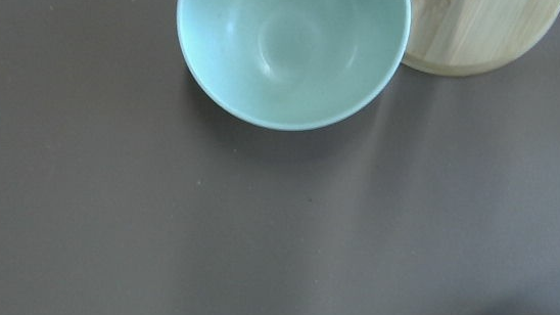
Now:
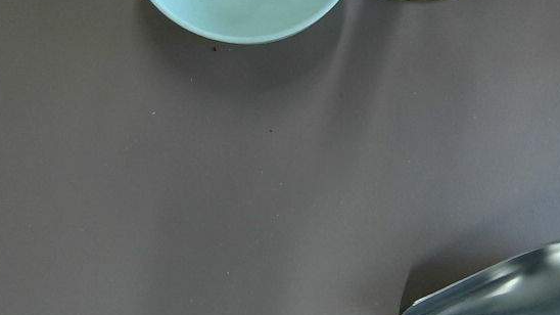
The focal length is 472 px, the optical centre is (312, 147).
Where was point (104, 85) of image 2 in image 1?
[154, 155]
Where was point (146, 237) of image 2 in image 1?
[192, 301]
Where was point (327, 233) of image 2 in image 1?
[365, 299]
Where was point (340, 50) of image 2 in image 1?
[378, 123]
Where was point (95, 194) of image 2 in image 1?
[144, 259]
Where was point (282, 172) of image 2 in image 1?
[322, 239]
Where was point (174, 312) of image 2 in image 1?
out of view
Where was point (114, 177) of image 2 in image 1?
[163, 243]
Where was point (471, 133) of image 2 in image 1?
[505, 203]
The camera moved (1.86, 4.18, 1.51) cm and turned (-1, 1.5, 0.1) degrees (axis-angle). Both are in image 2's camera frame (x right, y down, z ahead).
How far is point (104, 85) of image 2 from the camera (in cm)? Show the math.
Same point in image 1: (154, 155)
Lens distortion: small
Corrected for the turn = (154, 155) rotated by (1, -1.5, -0.1) degrees = (140, 147)
Parallax in y = 147 − 85 = 62 px
Pixels from centre = 147 − 147 = 0 px
Depth = (focal length × move down − pixels from centre × move ahead) / parallax = (472 × 4.18 − 0 × 1.51) / 62 = (1972.96 − 0) / 62 = 1972.96 / 62 = 31.8 cm
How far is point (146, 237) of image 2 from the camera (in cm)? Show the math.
Same point in image 1: (192, 301)
Lens distortion: small
Corrected for the turn = (192, 301) rotated by (1, -1.5, -0.1) degrees = (180, 293)
Parallax in y = 293 − 237 = 56 px
Pixels from centre = 293 − 147 = 146 px
Depth = (focal length × move down − pixels from centre × move ahead) / parallax = (472 × 4.18 − 146 × 1.51) / 56 = (1972.96 − 220.46) / 56 = 1752.5 / 56 = 31.3 cm
